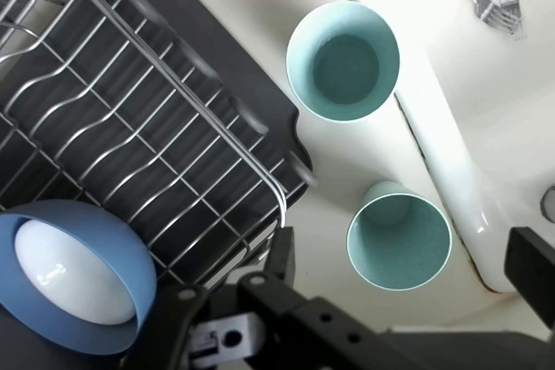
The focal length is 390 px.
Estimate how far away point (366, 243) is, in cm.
41.3
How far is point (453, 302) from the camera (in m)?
0.474
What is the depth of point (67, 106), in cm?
40.2
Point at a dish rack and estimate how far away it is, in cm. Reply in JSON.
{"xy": [120, 130], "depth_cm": 40.5}
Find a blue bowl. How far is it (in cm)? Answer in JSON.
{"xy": [89, 224], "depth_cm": 35.0}
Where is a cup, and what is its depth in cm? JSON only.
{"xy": [400, 230], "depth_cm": 44.2}
